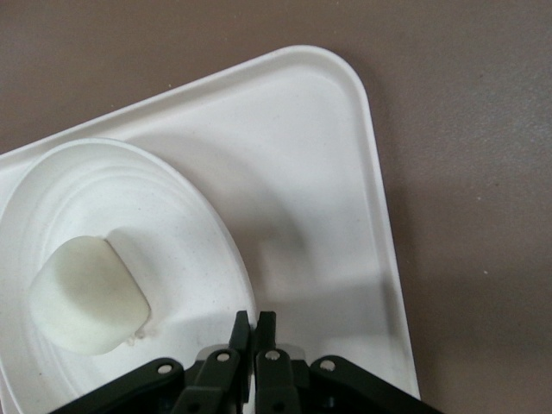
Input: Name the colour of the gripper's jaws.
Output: Black
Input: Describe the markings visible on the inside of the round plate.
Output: It has faint concentric rings near its rim.
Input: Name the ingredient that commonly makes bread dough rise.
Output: Yeast
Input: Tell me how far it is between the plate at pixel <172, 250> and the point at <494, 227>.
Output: 152 mm
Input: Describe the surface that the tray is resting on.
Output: A plain brown surface
